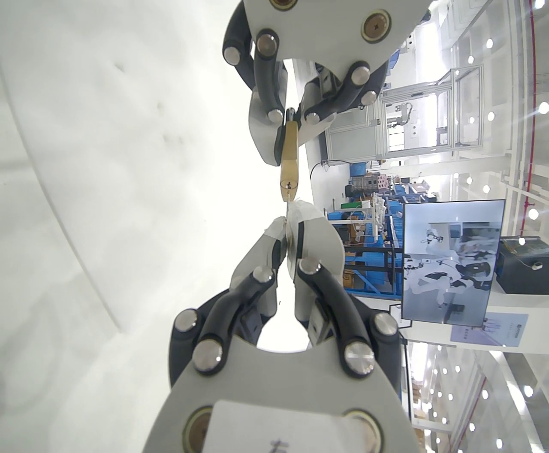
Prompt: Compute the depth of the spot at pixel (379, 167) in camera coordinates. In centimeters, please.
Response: About 478.8 centimeters.

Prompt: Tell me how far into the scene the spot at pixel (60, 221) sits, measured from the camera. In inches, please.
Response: About 4.7 inches.

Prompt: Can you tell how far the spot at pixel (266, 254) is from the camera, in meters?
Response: About 0.094 meters.

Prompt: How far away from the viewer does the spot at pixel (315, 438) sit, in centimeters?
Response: About 4.5 centimeters.

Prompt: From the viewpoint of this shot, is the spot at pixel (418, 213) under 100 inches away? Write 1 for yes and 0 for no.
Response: 1

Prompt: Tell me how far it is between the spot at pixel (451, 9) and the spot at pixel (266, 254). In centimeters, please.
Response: About 723.5 centimeters.

